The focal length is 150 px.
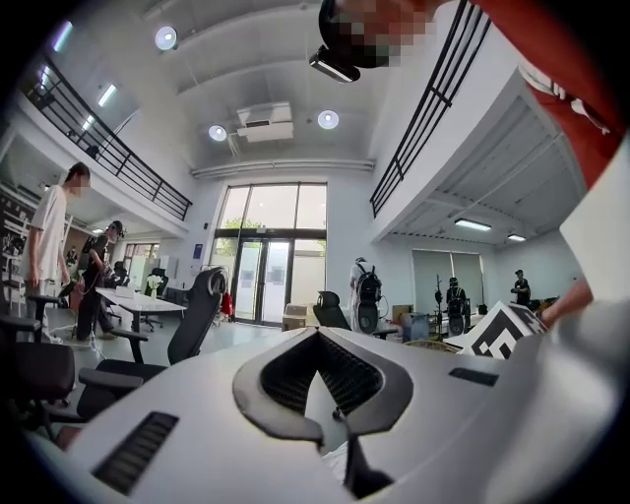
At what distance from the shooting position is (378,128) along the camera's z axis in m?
3.133

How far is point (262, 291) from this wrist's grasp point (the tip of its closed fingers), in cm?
421.0

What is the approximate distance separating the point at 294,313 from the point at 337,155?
468.3cm

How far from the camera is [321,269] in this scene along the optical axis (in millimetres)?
4027

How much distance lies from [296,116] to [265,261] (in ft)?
14.589

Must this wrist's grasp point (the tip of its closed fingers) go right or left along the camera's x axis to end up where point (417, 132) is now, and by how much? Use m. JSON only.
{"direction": "right", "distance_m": 1.737}

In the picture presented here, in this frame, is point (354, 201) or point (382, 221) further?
point (354, 201)

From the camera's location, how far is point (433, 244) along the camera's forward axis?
3852 mm

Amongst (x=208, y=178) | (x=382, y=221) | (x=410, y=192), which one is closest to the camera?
(x=410, y=192)

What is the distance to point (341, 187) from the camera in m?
4.118

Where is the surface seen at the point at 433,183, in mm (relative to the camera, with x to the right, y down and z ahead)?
(1728, -1015, 1713)

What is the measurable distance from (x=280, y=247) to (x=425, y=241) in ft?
14.165

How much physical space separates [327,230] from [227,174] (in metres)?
3.977

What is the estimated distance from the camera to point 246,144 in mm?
4109

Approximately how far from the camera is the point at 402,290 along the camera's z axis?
3683 mm

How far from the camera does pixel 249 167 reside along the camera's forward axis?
4263mm

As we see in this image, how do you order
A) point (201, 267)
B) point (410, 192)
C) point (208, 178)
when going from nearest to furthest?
1. point (410, 192)
2. point (201, 267)
3. point (208, 178)

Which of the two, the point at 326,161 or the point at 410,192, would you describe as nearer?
the point at 410,192

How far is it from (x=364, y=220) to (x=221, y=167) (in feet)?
16.461

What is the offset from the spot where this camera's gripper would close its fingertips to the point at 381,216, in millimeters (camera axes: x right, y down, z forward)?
(1551, -924, 3161)

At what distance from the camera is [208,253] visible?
3.878 m

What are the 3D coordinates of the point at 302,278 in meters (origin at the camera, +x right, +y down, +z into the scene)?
(-0.338, 0.685, 3.996)

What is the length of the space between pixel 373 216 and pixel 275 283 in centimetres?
332.2

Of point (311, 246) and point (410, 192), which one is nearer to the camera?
point (410, 192)

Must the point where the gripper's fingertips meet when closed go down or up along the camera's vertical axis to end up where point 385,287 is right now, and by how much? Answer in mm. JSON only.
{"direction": "down", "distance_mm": 883}

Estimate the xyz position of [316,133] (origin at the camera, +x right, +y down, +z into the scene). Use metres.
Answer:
(0.044, -3.865, 4.032)

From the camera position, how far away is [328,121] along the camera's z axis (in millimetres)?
3196
